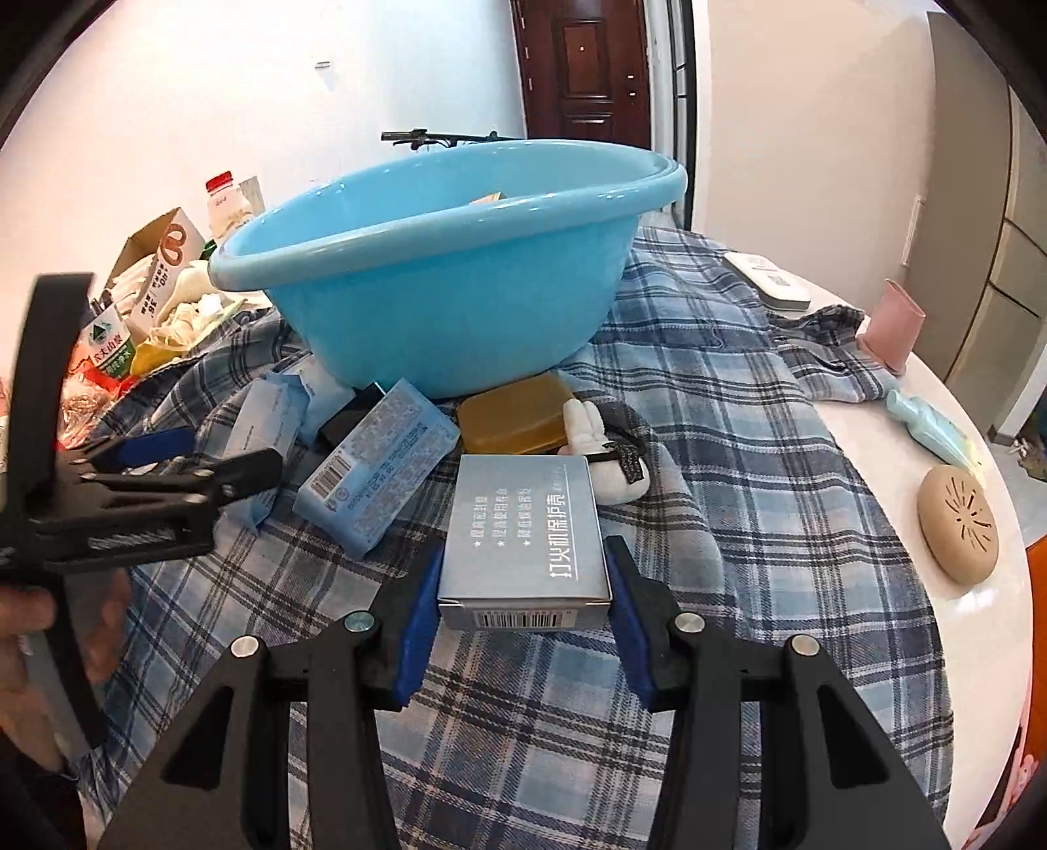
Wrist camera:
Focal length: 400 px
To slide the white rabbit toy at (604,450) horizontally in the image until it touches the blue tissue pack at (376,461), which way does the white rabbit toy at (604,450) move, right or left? left
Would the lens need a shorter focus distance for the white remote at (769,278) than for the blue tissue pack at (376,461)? no
